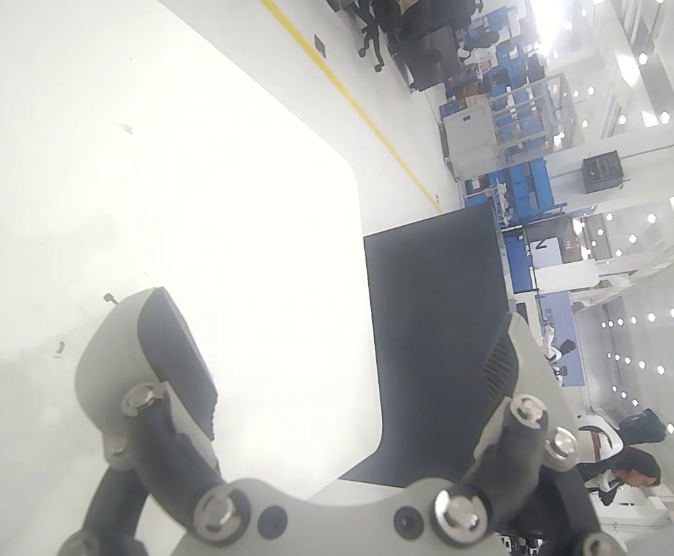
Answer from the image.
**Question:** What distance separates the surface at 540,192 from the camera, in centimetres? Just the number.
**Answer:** 542.4

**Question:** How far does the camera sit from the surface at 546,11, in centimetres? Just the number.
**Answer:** 418.1

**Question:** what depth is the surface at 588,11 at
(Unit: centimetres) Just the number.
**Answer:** 438.5

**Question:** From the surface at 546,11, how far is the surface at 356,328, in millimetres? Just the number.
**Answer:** 5841

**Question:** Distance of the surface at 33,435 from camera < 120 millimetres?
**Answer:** nope

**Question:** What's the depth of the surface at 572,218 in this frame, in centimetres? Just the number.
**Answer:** 548.6

